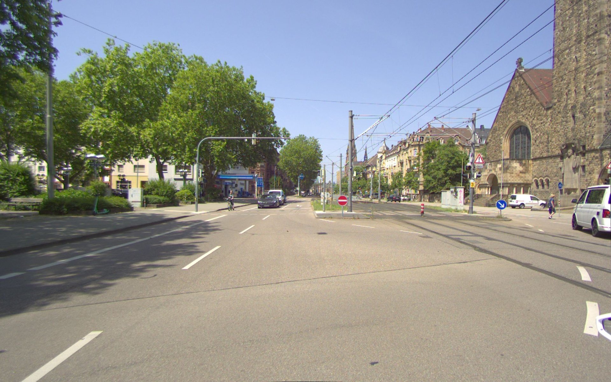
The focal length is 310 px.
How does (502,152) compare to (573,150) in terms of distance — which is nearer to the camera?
(573,150)

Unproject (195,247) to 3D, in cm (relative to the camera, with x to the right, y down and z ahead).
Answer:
(-313, 145, 870)

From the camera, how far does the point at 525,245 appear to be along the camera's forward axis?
29.2 ft

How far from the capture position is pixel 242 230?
1232 cm

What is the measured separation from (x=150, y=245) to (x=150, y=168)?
64.7 m

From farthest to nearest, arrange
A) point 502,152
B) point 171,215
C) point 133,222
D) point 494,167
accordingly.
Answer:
point 502,152 → point 494,167 → point 171,215 → point 133,222

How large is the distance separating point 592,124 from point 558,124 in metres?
4.84

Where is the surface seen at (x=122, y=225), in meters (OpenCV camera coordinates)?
(-7.96, 1.32, 13.46)

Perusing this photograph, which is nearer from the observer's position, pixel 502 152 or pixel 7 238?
pixel 7 238

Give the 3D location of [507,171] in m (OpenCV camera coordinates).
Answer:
(29.17, -3.14, 45.84)

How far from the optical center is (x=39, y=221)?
524 inches

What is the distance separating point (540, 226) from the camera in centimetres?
1443

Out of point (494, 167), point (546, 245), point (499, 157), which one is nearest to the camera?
point (546, 245)

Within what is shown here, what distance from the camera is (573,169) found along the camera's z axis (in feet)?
125

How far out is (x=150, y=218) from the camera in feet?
52.3

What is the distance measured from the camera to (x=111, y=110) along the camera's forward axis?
42.1m

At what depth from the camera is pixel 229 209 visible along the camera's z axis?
25.1 meters

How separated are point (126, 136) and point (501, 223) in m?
46.2

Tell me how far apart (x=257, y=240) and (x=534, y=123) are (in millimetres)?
50036

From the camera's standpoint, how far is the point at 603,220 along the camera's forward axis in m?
11.4

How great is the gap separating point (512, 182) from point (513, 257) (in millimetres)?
46299

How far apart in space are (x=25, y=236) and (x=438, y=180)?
202 feet
